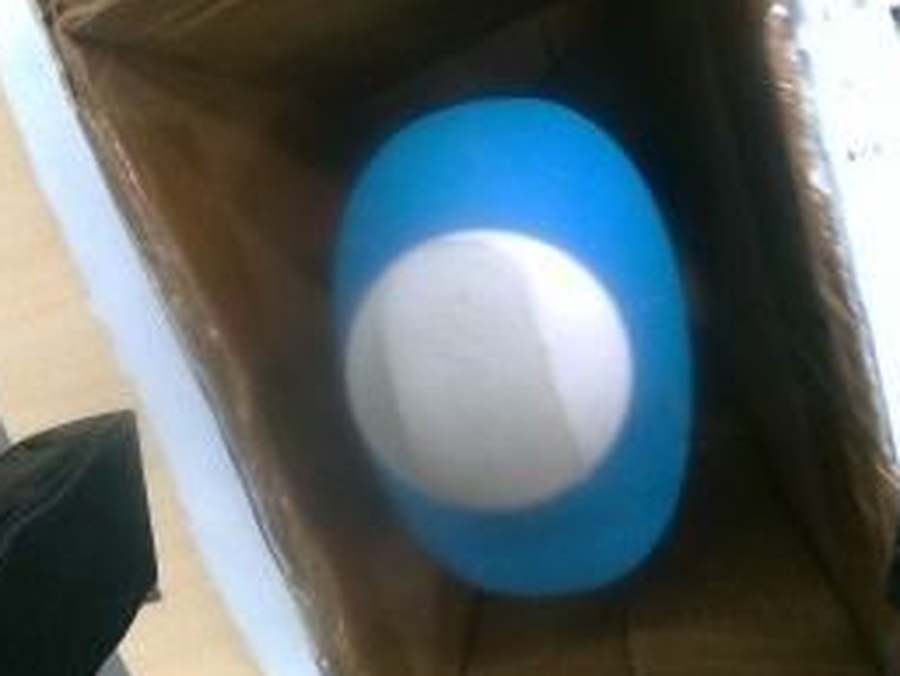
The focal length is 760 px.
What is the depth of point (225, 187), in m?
0.146
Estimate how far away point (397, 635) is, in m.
0.157
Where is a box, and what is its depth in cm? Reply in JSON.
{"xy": [246, 71], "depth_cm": 16.3}
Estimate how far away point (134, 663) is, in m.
0.378
